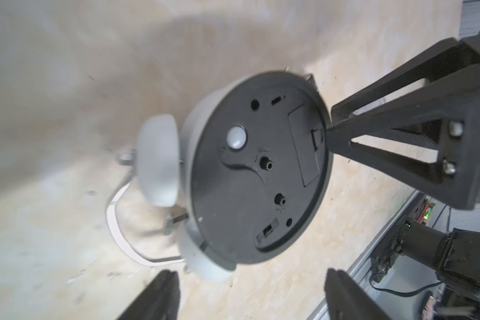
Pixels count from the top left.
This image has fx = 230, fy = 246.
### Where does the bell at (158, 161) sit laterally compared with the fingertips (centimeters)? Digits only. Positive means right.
-3.8

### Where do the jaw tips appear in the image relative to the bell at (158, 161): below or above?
below

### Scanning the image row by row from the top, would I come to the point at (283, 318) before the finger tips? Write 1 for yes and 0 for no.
0

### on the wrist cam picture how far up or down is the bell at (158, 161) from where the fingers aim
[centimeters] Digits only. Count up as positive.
3.8

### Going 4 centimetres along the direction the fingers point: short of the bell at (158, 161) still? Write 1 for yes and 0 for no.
0

